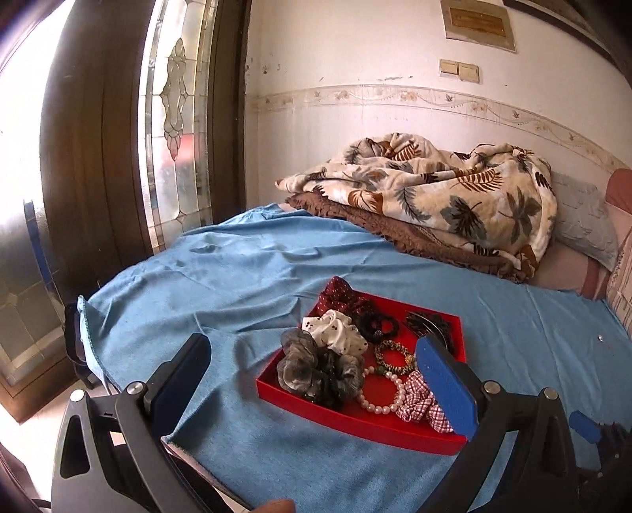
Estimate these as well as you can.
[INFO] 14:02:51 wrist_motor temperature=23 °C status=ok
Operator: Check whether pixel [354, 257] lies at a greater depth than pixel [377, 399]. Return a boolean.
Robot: True
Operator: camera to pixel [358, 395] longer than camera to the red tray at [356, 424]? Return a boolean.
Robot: True
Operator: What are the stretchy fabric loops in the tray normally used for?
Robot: Tying back hair
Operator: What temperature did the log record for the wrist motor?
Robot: 23 °C
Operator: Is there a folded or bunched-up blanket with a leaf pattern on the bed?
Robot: Yes, there is.
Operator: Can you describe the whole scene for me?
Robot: A bed covered with a blue sheet holds a red tray of hair scrunchies and beaded bands, with a bunched-up leaf-print blanket and pillows behind it. Dark wooden frames with decorative glass panels stand on the left, and a pale wall with a patterned border runs along the back. Black gripper parts reach in from the lower edge of the picture.
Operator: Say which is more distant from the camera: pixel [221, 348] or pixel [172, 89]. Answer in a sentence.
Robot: In terms of distance to the camera, between pixel [221, 348] and pixel [172, 89] the larger belongs to pixel [172, 89].
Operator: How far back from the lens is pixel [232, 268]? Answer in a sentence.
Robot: The range from the camera to pixel [232, 268] is 53 cm.
